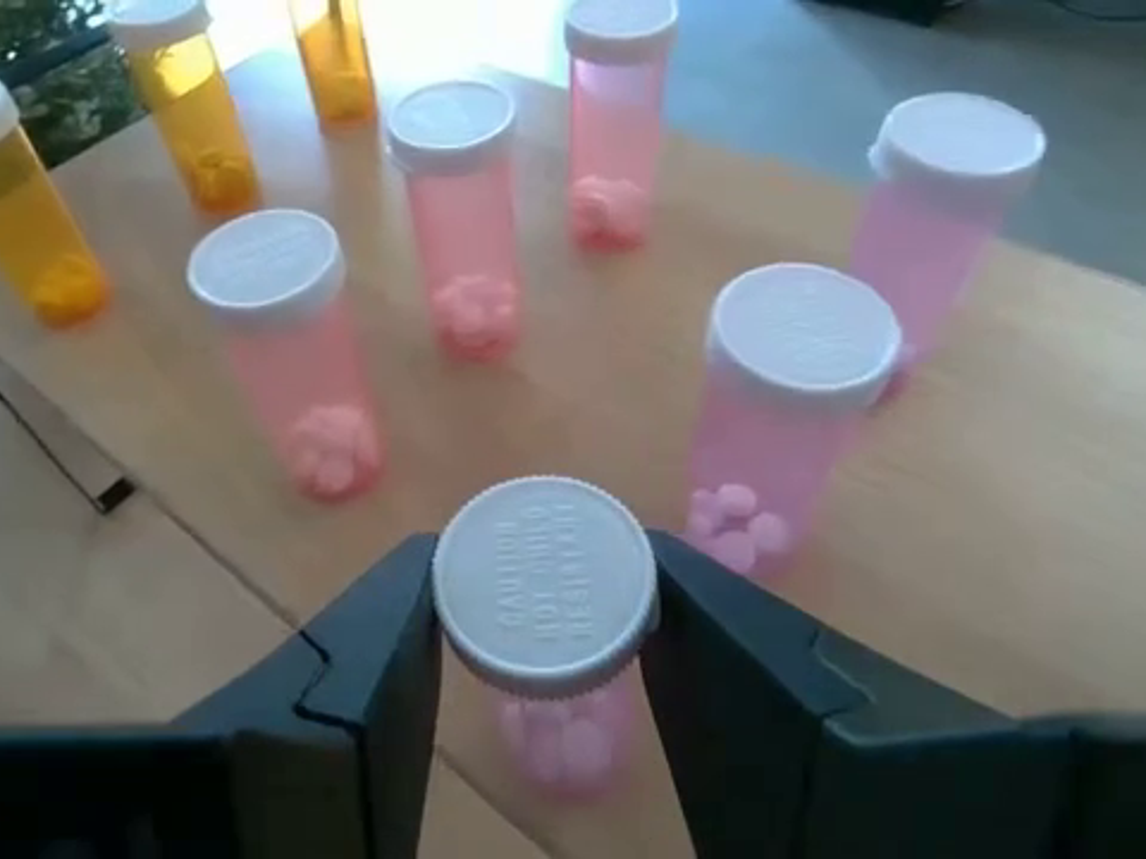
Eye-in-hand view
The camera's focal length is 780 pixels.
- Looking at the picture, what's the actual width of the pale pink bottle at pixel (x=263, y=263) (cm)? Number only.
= 2.3
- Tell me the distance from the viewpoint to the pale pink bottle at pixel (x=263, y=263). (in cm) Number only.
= 13.0
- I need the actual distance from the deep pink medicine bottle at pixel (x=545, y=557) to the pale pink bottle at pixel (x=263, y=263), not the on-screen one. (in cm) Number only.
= 7.3
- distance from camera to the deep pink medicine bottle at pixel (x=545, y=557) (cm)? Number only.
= 9.0
